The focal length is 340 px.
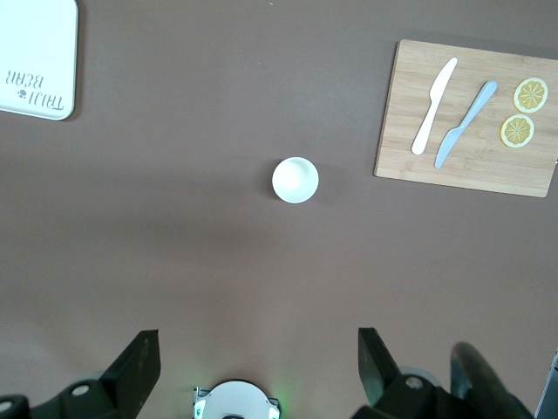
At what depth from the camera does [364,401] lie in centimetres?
75.2

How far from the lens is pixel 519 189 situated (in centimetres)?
64.3

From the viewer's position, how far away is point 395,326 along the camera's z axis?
710 millimetres

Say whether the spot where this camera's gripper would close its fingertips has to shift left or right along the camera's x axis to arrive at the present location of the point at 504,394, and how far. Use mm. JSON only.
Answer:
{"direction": "right", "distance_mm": 73}

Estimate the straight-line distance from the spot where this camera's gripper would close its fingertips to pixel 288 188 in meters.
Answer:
0.424

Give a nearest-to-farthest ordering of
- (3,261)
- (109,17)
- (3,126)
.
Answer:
1. (109,17)
2. (3,126)
3. (3,261)

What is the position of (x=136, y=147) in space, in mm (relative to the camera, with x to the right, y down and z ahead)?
(-272, -120, 631)

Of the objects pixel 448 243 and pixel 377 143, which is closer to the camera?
pixel 377 143

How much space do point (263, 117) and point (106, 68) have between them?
29.4cm

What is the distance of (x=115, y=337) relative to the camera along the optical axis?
719 mm

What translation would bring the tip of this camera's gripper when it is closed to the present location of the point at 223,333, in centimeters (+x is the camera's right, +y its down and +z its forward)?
(-11.1, 19.9, 55.1)

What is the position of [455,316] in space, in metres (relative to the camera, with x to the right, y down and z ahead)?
(0.367, 0.222, 0.704)

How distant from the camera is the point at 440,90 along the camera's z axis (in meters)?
0.600

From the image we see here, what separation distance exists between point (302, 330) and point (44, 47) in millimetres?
723

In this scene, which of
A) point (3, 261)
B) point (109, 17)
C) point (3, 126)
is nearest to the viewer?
point (109, 17)

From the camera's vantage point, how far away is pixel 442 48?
58.8 centimetres

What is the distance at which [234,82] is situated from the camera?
1.988ft

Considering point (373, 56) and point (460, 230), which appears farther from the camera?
point (460, 230)

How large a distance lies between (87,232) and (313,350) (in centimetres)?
52.5

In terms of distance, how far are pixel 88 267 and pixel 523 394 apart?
98.1 centimetres

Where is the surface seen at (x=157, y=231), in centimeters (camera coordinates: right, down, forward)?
(-24.5, 4.1, 66.7)

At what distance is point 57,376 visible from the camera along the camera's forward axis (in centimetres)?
74.1

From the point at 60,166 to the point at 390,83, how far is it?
635mm

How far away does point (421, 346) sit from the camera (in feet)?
2.364

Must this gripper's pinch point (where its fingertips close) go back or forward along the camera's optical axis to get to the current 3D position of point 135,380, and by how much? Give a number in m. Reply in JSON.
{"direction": "back", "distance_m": 0.039}

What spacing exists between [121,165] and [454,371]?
25.51 inches
